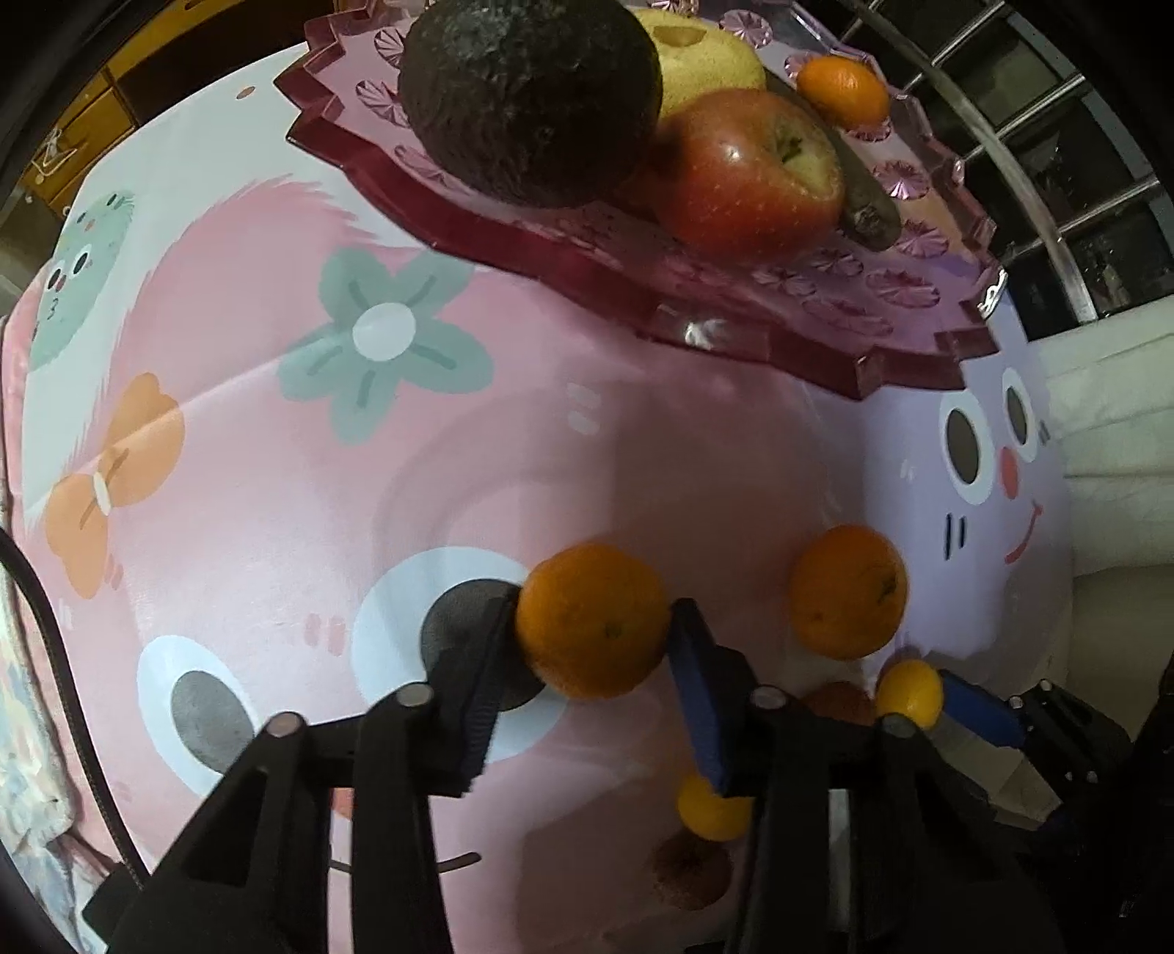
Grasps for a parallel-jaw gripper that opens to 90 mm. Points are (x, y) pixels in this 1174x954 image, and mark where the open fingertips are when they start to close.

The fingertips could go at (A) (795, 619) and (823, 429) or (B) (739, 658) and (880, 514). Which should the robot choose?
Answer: B

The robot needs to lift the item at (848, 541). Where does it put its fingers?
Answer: [[807, 684], [839, 497]]

